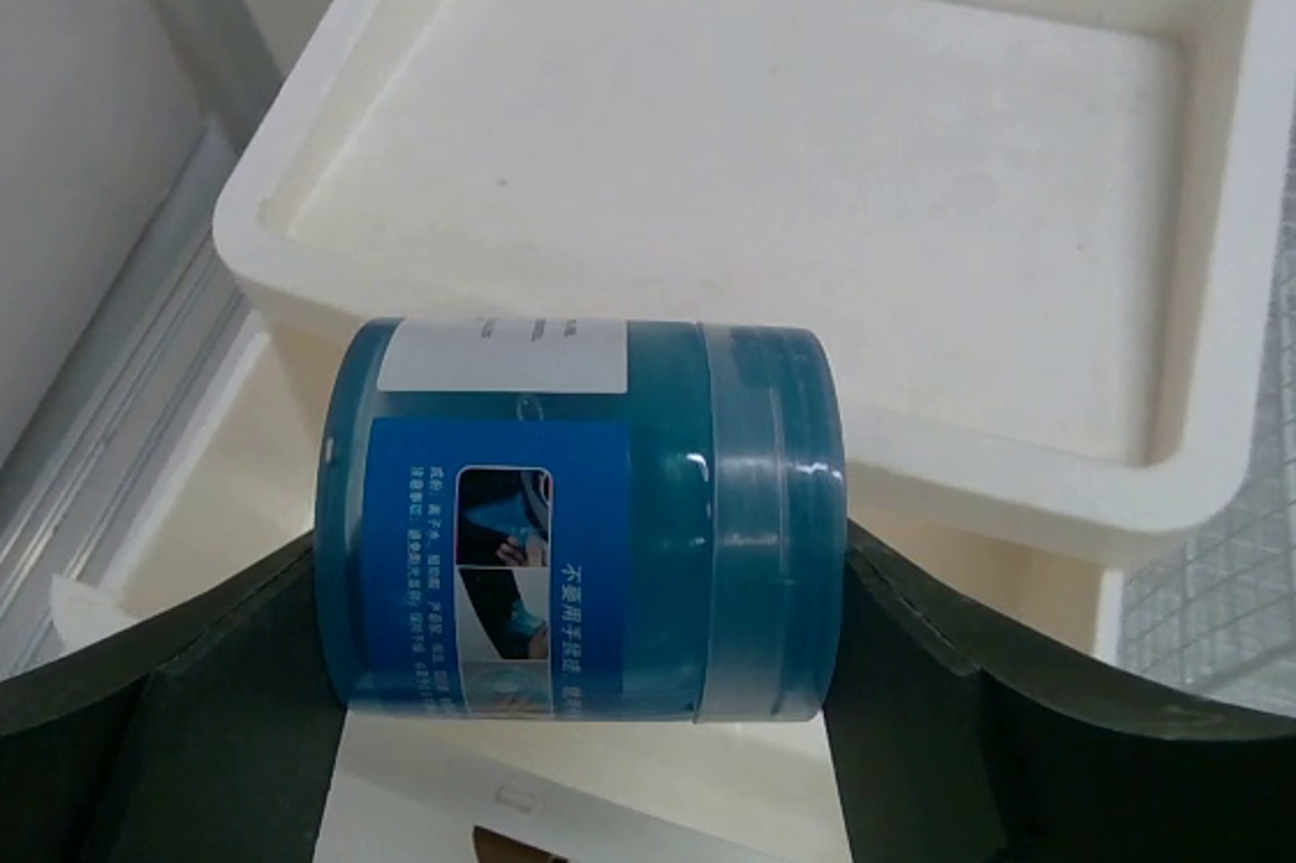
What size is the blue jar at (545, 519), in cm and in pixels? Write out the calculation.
True size ≈ 6.9 cm
Edges: (318, 519), (845, 519)
Size in pixels = 845 − 318 = 527 px
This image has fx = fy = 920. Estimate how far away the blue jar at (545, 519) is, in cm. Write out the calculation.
Depth = focal length × true size ÷ size in pixels = 920 × 6.9 ÷ 527 = 12.0 cm
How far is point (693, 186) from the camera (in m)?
0.27
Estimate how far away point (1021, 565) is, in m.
0.27
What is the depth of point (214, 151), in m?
0.76
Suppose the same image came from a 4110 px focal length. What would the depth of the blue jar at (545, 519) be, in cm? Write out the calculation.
Depth = focal length × true size ÷ size in pixels = 4110 × 6.9 ÷ 527 = 53.8 cm
